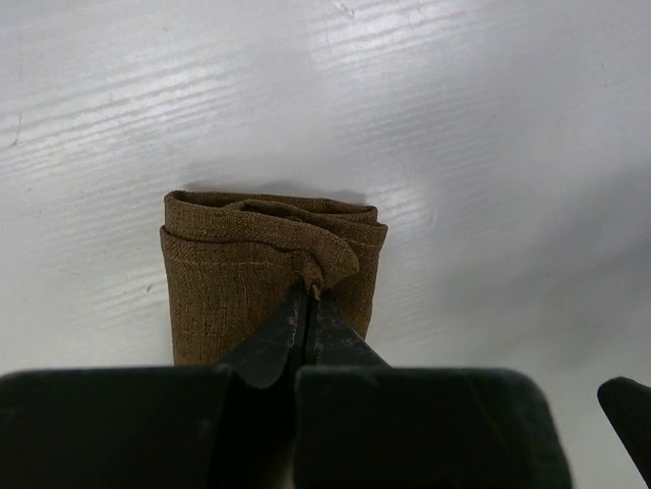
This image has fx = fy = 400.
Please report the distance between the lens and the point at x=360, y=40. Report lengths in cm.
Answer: Roughly 14.1 centimetres
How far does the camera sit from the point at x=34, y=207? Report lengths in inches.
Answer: Roughly 6.0 inches
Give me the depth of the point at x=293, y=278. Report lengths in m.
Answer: Roughly 0.149 metres
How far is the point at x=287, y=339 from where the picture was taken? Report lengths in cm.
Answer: Roughly 9.2 centimetres
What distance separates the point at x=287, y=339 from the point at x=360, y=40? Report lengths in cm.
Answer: Roughly 10.9 centimetres
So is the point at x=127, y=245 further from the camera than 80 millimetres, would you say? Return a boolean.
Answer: True
